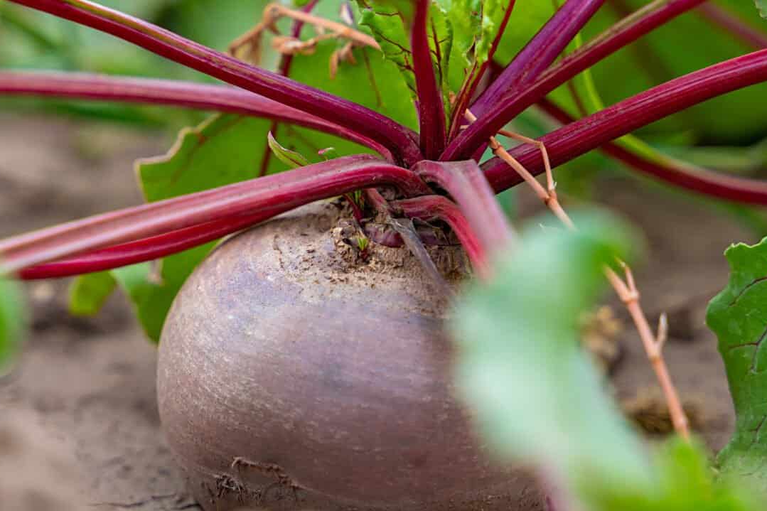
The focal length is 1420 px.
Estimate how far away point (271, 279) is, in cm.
31.6
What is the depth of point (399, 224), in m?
0.31
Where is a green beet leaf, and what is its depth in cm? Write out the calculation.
Position in the image: (251, 160)
Edge pixels: (114, 278), (379, 53)
Apparent size = √((379 - 114)² + (278 - 53)²) = 348 px
True size ≈ 9.2 cm
Depth = focal length × true size / apparent size = 1420 × 9.2 / 348 = 37.5 cm
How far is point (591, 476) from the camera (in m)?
0.19
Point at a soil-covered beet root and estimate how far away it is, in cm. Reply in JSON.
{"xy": [330, 391], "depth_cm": 29.7}
